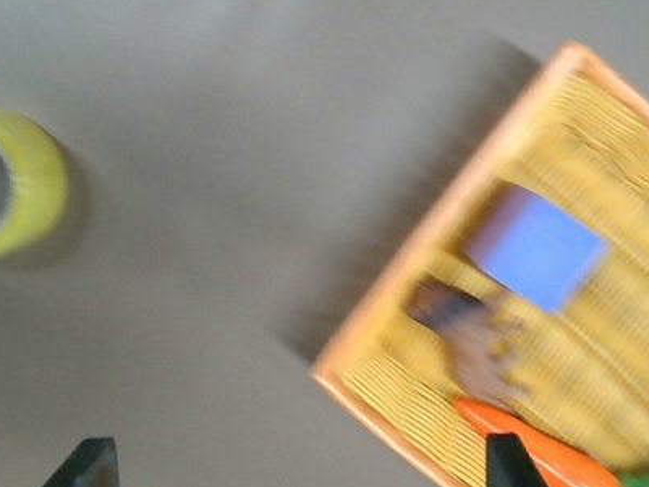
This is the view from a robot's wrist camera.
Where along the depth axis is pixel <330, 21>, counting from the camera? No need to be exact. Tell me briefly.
Roughly 46 cm from the viewpoint.
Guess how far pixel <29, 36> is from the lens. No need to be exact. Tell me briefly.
Roughly 47 cm.
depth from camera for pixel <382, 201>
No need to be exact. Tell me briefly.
47 cm, roughly.
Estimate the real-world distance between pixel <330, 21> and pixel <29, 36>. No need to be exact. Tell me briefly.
Roughly 23 cm.
